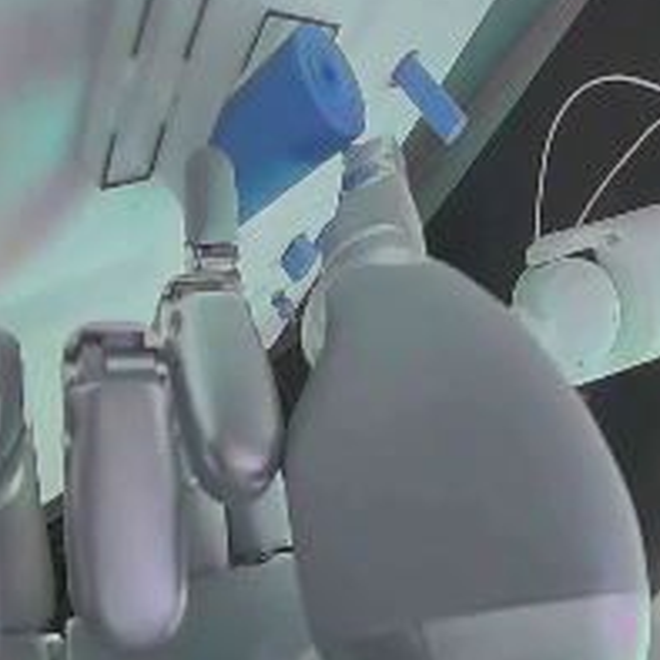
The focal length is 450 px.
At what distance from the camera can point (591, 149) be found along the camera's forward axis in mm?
629

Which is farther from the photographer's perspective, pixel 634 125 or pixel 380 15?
pixel 634 125

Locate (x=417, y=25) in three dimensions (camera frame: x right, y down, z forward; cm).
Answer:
(4.8, -13.0, 21.7)

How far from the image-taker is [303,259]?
288 mm

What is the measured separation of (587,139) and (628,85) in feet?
0.313

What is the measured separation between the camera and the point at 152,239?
178 millimetres

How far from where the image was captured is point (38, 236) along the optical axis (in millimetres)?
125

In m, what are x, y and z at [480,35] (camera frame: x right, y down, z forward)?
(0.117, -0.177, 0.303)

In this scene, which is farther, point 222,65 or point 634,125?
point 634,125

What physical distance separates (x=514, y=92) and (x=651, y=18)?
256mm

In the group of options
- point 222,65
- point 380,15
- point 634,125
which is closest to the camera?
point 222,65

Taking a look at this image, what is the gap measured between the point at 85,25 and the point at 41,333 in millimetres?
109

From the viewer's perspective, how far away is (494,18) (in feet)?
0.987

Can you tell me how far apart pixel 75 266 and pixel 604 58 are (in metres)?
0.733

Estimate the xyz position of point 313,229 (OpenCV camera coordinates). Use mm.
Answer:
(-11, -55, 302)

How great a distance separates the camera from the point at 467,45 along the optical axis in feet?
0.971

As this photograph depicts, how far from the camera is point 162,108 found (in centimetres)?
11.6

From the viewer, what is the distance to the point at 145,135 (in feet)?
0.390

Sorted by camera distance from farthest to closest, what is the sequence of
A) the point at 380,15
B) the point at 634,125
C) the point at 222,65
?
the point at 634,125 → the point at 380,15 → the point at 222,65

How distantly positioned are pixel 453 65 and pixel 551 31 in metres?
0.301

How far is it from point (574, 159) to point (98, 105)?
2.392 feet

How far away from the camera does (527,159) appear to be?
26.86 inches
